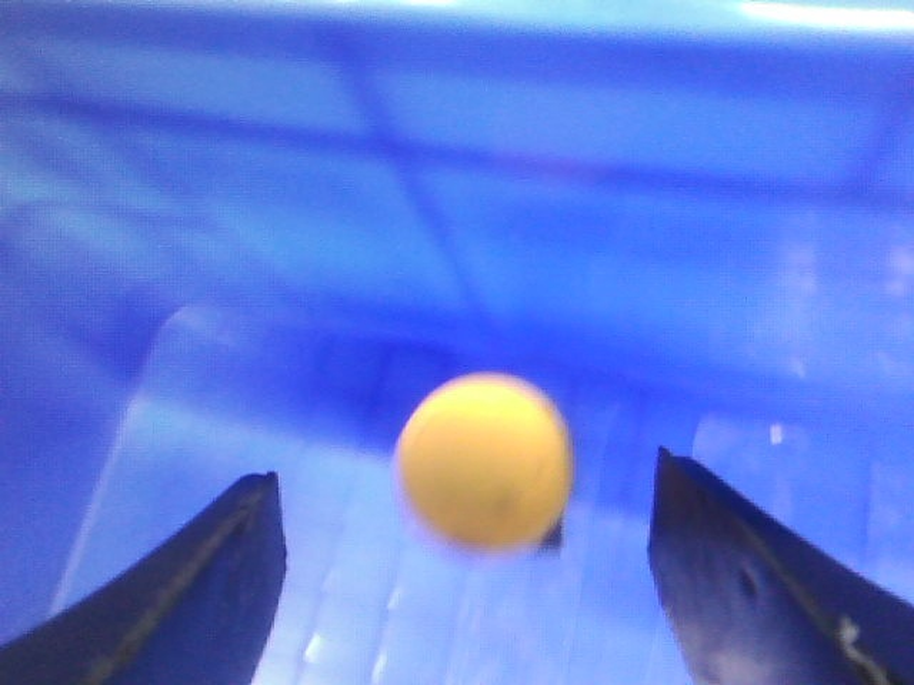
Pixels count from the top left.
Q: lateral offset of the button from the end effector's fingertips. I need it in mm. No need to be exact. right 4 millimeters
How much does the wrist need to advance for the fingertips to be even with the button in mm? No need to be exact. 21 millimeters
